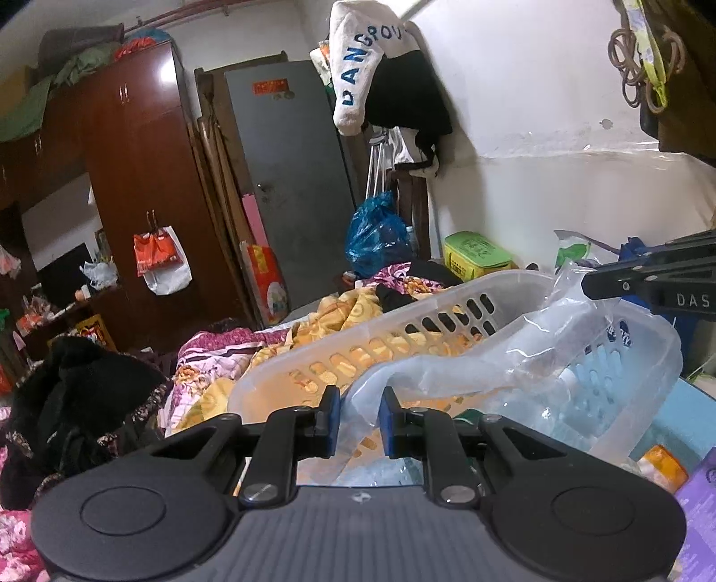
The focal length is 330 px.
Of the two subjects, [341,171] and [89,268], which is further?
[341,171]

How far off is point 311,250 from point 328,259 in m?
0.155

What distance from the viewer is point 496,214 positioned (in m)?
1.116

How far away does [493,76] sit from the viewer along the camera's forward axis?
81.2 cm

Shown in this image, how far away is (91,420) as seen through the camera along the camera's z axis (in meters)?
0.714

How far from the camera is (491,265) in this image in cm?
106.1

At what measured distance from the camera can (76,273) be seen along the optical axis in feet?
6.000

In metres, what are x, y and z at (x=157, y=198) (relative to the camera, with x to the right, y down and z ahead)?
(-1.270, -0.760, 1.749)

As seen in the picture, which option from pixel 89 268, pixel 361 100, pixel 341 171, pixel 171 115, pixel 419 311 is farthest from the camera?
pixel 341 171

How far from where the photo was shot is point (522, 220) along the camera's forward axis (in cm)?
99.8

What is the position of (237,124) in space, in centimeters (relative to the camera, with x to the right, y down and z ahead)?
(-85.7, -139.3, 200.6)

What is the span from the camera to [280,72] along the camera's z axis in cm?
195.2

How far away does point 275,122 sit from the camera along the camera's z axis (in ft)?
6.886

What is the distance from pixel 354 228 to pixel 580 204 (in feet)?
3.639

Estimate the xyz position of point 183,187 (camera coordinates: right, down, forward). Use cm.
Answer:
(-109.7, -82.4, 178.9)

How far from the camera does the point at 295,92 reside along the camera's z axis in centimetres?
205.5

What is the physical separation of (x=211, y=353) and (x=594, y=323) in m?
1.079

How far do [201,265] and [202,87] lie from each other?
1478mm

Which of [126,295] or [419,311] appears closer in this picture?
[419,311]

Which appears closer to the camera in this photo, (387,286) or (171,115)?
(387,286)

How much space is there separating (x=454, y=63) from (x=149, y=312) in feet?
7.387

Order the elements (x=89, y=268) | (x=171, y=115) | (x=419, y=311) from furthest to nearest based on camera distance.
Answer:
(x=89, y=268), (x=171, y=115), (x=419, y=311)

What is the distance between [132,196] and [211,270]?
0.764 metres
